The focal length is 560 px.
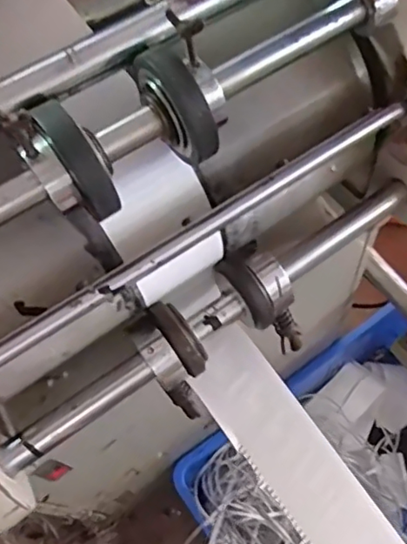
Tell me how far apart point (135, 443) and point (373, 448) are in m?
0.62

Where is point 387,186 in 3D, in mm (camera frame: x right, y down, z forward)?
(162, -74, 479)

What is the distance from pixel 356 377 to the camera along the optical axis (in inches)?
46.64

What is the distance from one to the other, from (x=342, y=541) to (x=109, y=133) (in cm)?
37.1

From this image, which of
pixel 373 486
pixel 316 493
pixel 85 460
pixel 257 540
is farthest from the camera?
pixel 373 486

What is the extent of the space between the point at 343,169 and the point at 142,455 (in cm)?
57.2

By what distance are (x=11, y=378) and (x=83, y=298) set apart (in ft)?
0.32

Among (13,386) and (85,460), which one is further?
(85,460)

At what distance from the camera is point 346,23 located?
364 mm

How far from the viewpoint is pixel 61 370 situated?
1.891ft

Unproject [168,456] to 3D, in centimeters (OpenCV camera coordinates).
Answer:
(-5.7, 31.3, 94.0)

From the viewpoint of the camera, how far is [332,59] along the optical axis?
41.4 centimetres

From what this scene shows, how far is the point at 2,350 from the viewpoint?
0.33 m

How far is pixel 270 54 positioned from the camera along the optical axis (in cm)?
35.3

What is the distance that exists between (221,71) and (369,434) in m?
1.02

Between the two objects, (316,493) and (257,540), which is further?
(257,540)

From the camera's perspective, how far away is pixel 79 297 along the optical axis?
342 millimetres

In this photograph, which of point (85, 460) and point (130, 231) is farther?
point (85, 460)

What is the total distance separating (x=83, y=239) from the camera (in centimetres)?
37.2

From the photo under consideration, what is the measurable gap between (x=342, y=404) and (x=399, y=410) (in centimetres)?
14.9

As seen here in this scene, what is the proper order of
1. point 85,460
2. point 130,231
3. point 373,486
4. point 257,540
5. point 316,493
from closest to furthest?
point 130,231
point 316,493
point 85,460
point 257,540
point 373,486

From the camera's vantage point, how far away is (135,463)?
2.810ft

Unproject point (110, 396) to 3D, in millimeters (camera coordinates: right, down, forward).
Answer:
(-67, 93, 422)
